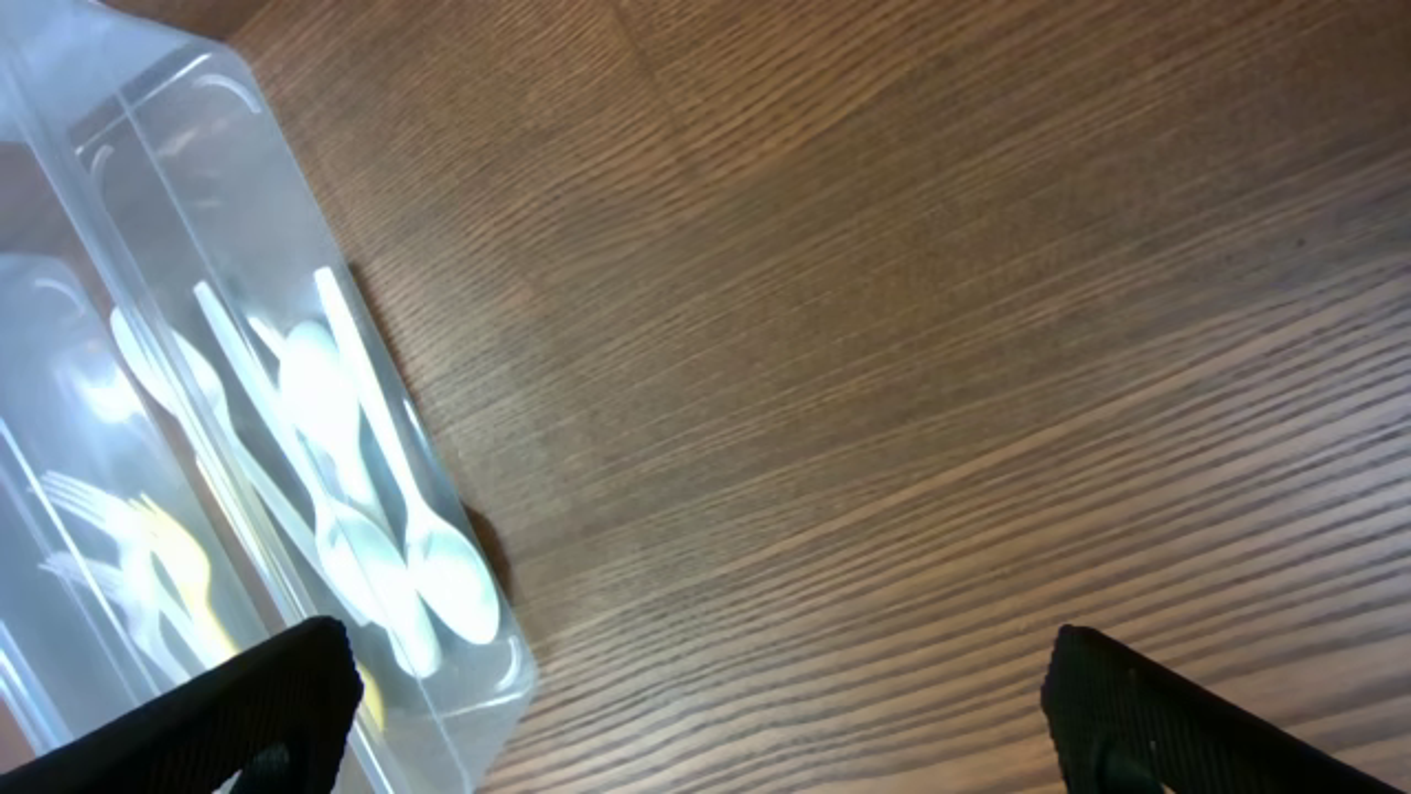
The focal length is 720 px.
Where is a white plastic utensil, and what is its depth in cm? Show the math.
Position in the image: (364, 565)
Edge pixels: (201, 308), (431, 671)
Span in the image = √((431 - 201)² + (671 - 308)²) = 430 px
Actual span ≈ 18.7 cm
Depth = focal length × actual span / span in the image = 720 × 18.7 / 430 = 31.3 cm
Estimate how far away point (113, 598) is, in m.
0.363
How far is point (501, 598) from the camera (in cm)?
30.3
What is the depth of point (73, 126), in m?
0.296
